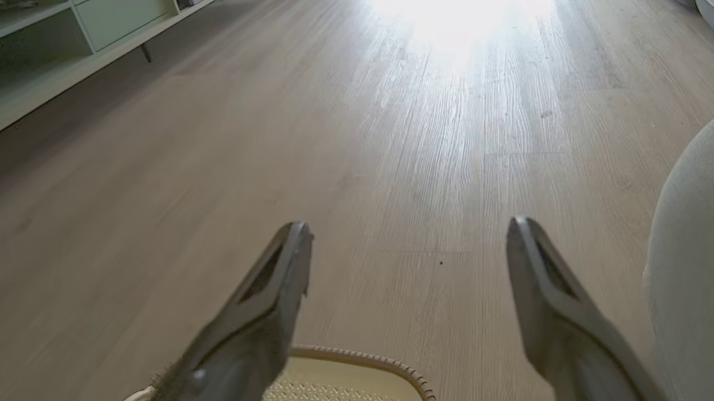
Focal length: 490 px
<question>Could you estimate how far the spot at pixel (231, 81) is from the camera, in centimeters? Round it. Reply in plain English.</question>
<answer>The camera is separated from the spot at pixel (231, 81) by 161cm.</answer>
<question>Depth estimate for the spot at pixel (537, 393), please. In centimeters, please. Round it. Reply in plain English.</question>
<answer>In camera coordinates, the spot at pixel (537, 393) has a depth of 59cm.</answer>
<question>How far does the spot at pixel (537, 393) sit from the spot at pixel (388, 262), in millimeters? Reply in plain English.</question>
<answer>Straight-line distance, the spot at pixel (388, 262) to the spot at pixel (537, 393): 306mm.</answer>
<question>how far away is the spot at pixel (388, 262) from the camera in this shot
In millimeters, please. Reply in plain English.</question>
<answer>The camera is separated from the spot at pixel (388, 262) by 816mm.</answer>
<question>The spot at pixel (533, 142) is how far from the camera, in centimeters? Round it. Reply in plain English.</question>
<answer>From the lens, the spot at pixel (533, 142) is about 101cm away.</answer>
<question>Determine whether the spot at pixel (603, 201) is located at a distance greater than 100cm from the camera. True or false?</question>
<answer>false</answer>
